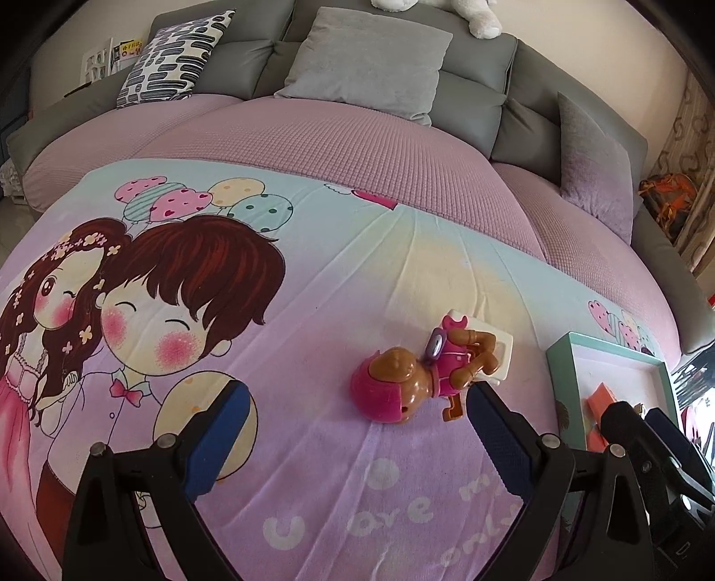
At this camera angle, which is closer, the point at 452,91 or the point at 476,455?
the point at 476,455

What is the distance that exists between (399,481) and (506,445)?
0.247 ft

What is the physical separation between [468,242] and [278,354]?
0.730 ft

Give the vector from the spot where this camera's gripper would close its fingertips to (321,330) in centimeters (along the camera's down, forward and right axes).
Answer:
(-2.1, 3.7, -2.1)

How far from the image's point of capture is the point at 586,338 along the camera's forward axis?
180 mm

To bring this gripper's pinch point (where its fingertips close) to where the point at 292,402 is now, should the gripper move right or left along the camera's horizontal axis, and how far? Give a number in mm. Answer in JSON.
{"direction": "left", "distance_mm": 34}

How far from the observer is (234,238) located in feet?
0.639

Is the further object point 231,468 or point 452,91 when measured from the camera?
point 452,91

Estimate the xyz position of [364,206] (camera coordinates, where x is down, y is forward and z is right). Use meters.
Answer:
(-0.101, 0.262, 0.009)

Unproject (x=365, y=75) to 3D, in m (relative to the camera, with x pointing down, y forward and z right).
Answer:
(-0.562, 0.487, 0.022)

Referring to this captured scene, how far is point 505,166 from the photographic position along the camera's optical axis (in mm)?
679

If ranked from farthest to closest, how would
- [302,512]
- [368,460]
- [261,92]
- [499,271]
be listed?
1. [261,92]
2. [499,271]
3. [368,460]
4. [302,512]

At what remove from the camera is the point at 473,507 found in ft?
0.393

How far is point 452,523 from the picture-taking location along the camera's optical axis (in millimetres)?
113

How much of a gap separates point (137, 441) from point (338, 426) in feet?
0.387

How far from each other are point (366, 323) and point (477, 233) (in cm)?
20.3

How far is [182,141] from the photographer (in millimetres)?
329

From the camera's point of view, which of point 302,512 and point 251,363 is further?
point 251,363

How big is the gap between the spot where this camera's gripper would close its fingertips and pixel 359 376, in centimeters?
0.3

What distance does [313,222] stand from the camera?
0.227 meters

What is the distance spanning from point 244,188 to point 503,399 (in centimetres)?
29.5

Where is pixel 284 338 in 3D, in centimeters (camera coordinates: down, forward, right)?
(1.8, 15.8, -4.2)

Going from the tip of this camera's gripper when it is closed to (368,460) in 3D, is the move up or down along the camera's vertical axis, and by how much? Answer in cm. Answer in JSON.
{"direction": "down", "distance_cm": 4.6}

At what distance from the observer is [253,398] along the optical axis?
0.135 meters

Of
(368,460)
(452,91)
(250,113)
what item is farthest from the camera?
(452,91)

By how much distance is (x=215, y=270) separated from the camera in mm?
173

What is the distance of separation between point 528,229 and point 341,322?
386 millimetres
